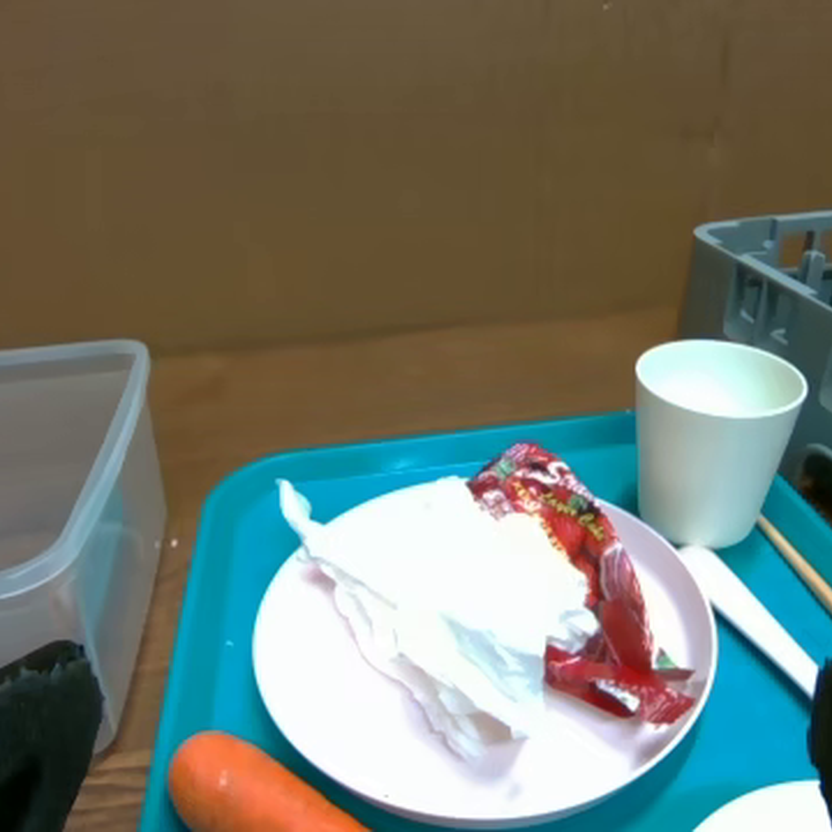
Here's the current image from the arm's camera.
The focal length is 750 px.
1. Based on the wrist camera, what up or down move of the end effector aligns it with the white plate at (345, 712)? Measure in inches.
down by 6.2
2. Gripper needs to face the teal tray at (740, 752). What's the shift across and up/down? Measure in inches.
right by 4.1, then down by 6.1
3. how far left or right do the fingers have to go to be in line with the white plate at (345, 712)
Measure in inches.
left by 1.7
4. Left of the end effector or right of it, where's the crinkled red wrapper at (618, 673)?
right
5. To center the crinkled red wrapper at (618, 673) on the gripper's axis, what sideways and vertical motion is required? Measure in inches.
right by 2.3, then down by 5.2
